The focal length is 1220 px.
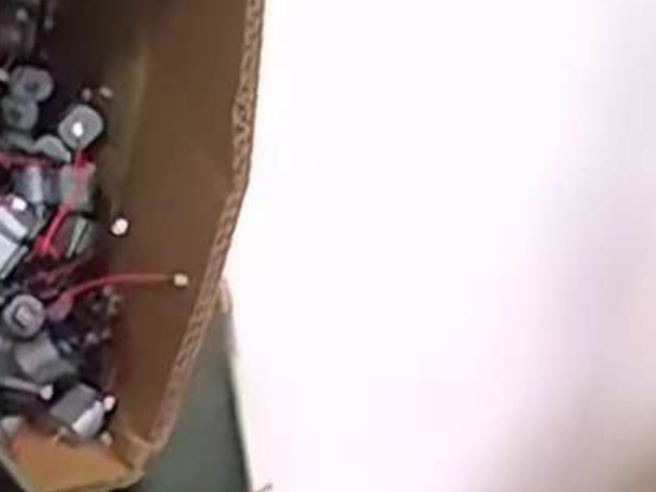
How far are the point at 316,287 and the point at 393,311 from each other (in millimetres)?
62

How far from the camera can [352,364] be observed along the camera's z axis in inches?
38.51

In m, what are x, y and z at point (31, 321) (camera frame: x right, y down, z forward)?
(-0.110, 0.028, 0.453)

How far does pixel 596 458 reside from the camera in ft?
3.432

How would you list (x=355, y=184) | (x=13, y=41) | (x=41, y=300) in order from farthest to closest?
(x=355, y=184) → (x=13, y=41) → (x=41, y=300)

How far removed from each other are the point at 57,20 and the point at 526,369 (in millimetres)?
551

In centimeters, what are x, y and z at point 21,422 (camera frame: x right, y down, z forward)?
(-12.1, 7.0, 48.0)

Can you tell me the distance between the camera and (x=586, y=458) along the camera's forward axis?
3.416 feet

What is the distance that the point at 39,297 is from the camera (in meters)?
0.456

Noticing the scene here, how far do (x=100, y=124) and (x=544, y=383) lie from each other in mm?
552

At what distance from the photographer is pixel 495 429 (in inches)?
40.32

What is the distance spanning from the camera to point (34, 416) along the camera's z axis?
48.6 cm

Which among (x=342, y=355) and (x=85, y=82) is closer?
(x=85, y=82)

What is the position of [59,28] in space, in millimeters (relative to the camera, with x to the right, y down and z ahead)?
(-121, -97, 557)

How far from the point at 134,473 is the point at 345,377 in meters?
0.522

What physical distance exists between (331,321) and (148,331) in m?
0.488

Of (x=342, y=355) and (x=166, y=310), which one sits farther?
(x=342, y=355)

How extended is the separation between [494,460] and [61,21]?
632 mm

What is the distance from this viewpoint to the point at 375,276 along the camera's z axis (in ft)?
2.954

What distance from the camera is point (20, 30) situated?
52.4 cm

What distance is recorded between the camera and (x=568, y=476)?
1056 mm

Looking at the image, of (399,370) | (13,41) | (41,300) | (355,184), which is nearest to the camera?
(41,300)

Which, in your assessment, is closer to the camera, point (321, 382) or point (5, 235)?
point (5, 235)
